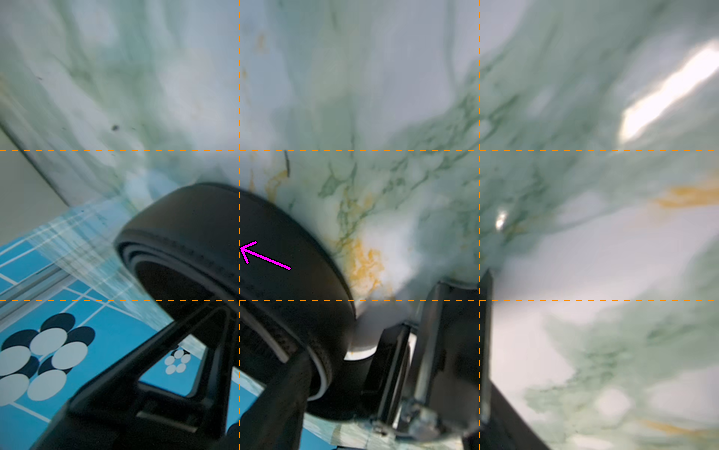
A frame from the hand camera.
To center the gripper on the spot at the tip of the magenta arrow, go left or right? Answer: left
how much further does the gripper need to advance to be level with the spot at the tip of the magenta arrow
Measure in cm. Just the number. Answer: 1.3
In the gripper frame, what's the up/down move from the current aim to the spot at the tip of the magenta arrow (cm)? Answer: up: 3.9
